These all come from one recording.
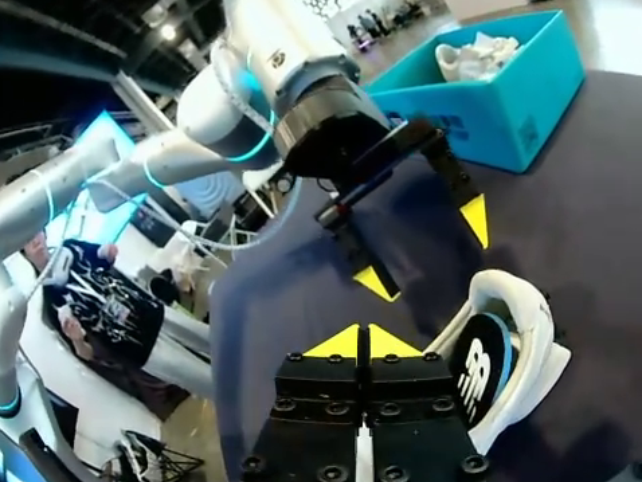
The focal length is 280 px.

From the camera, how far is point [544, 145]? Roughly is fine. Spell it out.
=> Twenty-nine centimetres.
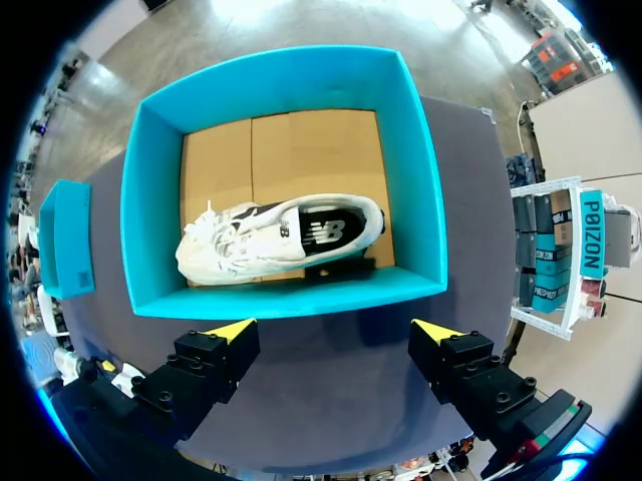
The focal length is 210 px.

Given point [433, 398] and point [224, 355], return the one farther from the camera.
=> Point [433, 398].
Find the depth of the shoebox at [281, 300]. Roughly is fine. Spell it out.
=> Twenty-one centimetres.
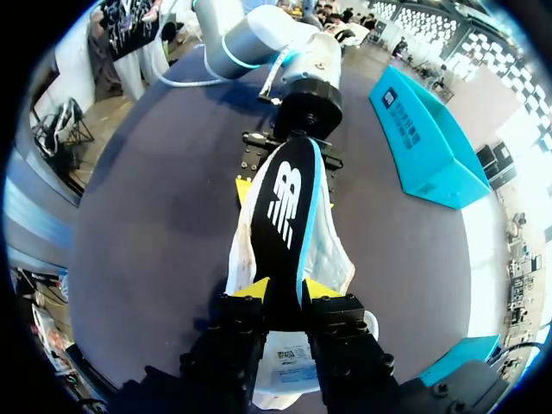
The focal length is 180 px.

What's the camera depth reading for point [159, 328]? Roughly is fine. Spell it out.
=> Fifteen centimetres.
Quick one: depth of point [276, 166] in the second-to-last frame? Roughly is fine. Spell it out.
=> Thirty centimetres.
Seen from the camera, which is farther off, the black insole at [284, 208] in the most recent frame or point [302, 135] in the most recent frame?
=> Point [302, 135] in the most recent frame.
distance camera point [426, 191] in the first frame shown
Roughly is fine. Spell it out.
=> Forty-two centimetres.
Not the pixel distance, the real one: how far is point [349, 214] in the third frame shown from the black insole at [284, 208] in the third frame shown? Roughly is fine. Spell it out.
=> Eighteen centimetres.
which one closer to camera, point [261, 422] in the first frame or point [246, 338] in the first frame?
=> Point [261, 422] in the first frame.
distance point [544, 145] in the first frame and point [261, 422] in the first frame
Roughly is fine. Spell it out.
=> Fifty-eight centimetres.
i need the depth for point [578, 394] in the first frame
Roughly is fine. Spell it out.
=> Thirteen centimetres.
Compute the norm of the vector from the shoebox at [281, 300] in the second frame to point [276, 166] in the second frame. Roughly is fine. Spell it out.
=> Twenty-one centimetres.
